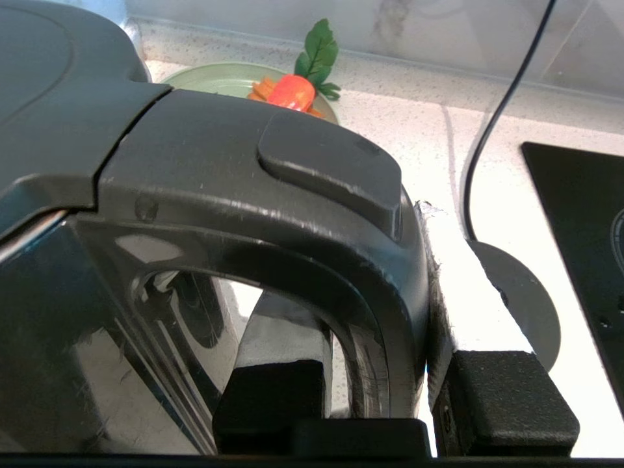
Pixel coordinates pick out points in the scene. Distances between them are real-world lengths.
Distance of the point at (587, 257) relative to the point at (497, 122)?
9 inches
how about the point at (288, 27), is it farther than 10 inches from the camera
yes
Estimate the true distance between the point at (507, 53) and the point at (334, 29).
9 inches
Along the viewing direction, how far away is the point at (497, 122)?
22 inches
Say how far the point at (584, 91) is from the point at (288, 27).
16 inches
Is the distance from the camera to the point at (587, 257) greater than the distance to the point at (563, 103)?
no
